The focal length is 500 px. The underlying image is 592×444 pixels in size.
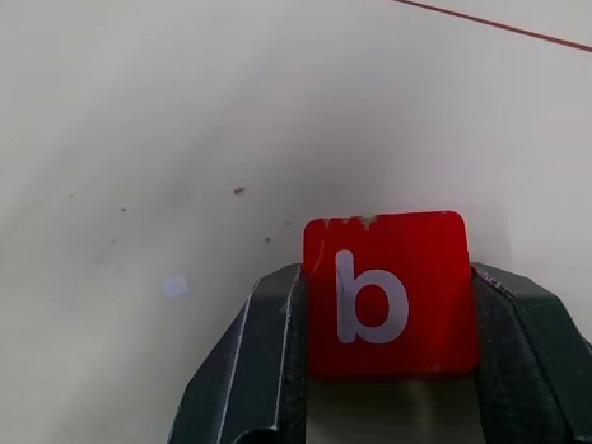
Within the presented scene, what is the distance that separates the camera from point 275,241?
0.380ft

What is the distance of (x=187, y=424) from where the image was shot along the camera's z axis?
0.062m

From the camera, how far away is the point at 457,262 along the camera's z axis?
0.093m

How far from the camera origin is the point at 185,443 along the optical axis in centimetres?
5.9

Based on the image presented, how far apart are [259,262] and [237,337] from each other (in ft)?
0.138

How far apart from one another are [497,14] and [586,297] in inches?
3.20

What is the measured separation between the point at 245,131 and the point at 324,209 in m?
0.031

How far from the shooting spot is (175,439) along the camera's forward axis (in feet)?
0.198

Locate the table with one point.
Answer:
[89,138]

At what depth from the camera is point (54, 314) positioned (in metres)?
0.112

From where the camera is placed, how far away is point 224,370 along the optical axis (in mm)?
67

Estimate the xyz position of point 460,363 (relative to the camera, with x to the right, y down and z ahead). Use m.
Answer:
(0.028, 0.024, 0.085)

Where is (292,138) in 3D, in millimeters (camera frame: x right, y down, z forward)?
(-1, -21, 128)

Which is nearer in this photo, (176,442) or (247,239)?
(176,442)

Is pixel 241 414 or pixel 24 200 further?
pixel 24 200

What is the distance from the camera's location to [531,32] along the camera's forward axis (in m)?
0.135

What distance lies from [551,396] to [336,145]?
80mm

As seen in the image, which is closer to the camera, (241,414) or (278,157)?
(241,414)
